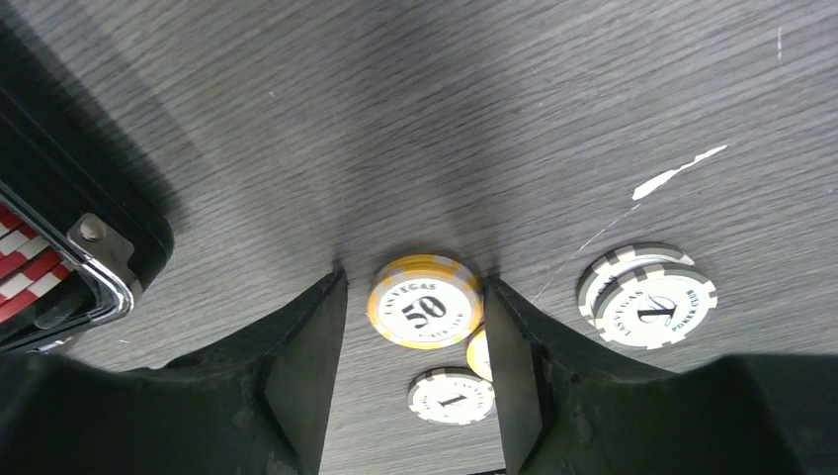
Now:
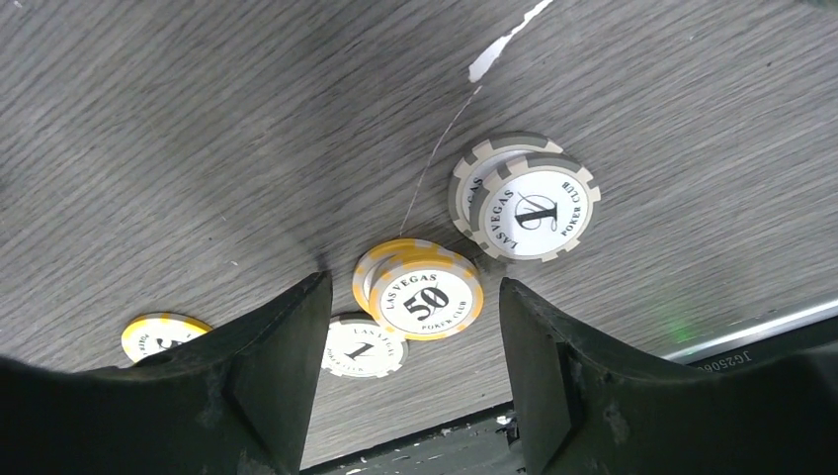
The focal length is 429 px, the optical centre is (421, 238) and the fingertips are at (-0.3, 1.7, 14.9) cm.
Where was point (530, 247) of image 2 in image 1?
[640, 337]
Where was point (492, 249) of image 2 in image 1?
[607, 334]
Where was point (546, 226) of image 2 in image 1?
[661, 321]
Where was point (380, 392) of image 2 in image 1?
[454, 436]
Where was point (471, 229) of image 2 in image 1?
[594, 315]
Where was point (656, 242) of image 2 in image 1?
[747, 342]
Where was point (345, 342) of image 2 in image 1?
[442, 392]
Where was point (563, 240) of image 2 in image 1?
[671, 335]
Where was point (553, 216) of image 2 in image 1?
[670, 314]
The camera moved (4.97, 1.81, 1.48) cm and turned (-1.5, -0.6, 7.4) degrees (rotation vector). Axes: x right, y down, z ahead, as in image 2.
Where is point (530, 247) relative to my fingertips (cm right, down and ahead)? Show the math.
Match in image 1: (640, 337)
Lens distortion: small
Without the rotation = (640, 337) rotated by (1.5, 0.6, -7.4) degrees = (655, 297)
Parallax in x = 655 − 530 = 125 px
Pixels from centre = 655 − 421 = 234 px
Depth = (focal length × move right − pixels from centre × move ahead) / parallax = (429 × 4.97 − 234 × 1.48) / 125 = (2132.13 − 346.32) / 125 = 1785.81 / 125 = 14.3 cm
Right of the camera = (x − centre x) × depth / focal length = (530 − 421) × 14.3 / 429 = 3.6 cm
Down from the camera = (y − centre y) × depth / focal length = (247 − 238) × 14.3 / 429 = 0.3 cm
Offset = (right, down, depth) − fingertips = (3.6, 0.3, 14.3) − (-0.3, 1.7, 14.9) = (3.9, -1.4, -0.6) cm
Between the fingers? maybe
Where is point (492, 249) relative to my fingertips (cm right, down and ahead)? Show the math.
Match in image 1: (607, 334)
Lens distortion: small
Without the rotation = (607, 334) rotated by (1.5, 0.6, -7.4) degrees = (622, 298)
Parallax in x = 622 − 492 = 130 px
Pixels from centre = 622 − 421 = 201 px
Depth = (focal length × move right − pixels from centre × move ahead) / parallax = (429 × 4.97 − 201 × 1.48) / 130 = (2132.13 − 297.48) / 130 = 1834.65 / 130 = 14.1 cm
Right of the camera = (x − centre x) × depth / focal length = (492 − 421) × 14.1 / 429 = 2.3 cm
Down from the camera = (y − centre y) × depth / focal length = (249 − 238) × 14.1 / 429 = 0.4 cm
Offset = (right, down, depth) − fingertips = (2.3, 0.4, 14.1) − (-0.3, 1.7, 14.9) = (2.6, -1.3, -0.8) cm
Between the fingers? maybe
